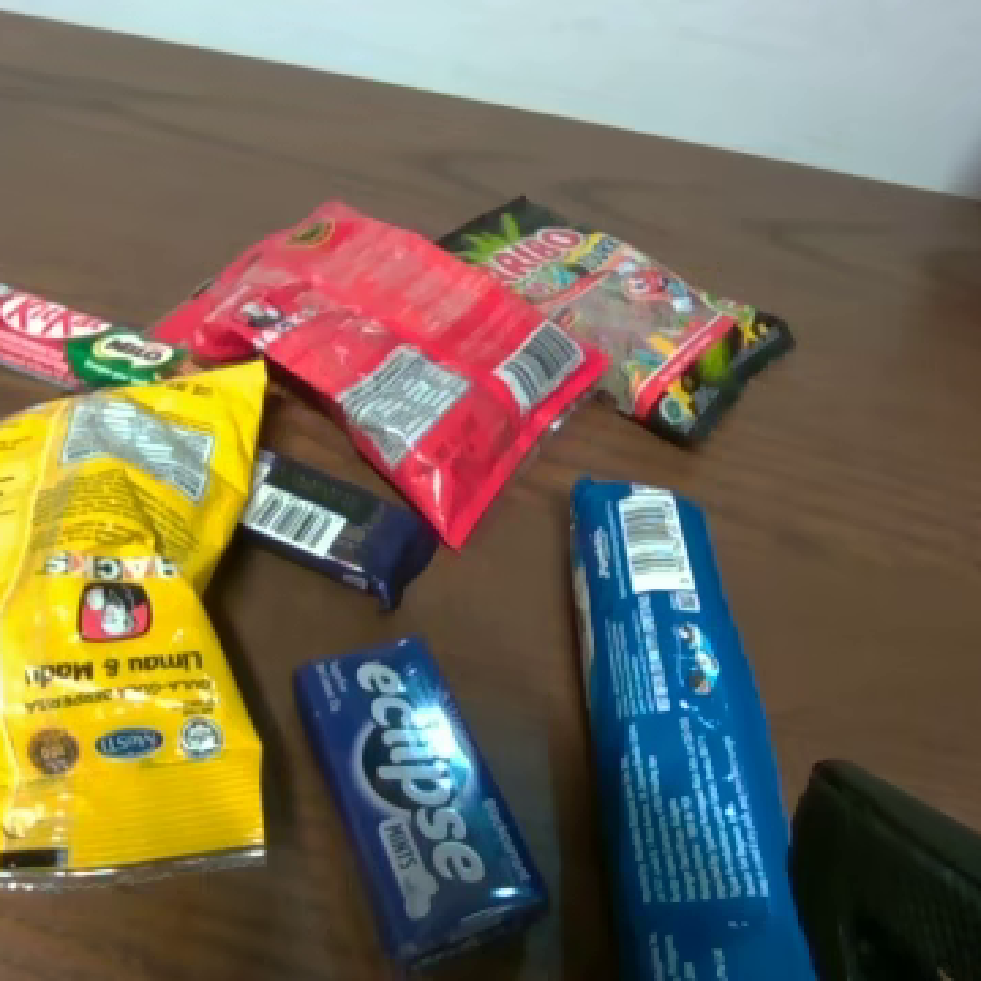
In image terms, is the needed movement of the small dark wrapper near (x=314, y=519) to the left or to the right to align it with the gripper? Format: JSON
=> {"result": "right"}
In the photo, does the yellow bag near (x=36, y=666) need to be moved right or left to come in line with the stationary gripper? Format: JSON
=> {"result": "right"}
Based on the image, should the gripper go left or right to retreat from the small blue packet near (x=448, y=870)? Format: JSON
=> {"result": "left"}
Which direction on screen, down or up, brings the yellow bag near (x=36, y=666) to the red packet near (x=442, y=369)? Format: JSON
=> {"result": "up"}
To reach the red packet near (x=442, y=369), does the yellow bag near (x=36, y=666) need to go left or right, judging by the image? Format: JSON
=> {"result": "right"}
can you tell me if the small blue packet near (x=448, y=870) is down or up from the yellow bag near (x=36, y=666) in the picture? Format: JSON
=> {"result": "down"}
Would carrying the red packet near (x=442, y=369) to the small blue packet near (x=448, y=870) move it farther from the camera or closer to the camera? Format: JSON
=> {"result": "closer"}
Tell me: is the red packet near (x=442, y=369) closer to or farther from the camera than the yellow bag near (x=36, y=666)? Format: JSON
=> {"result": "farther"}
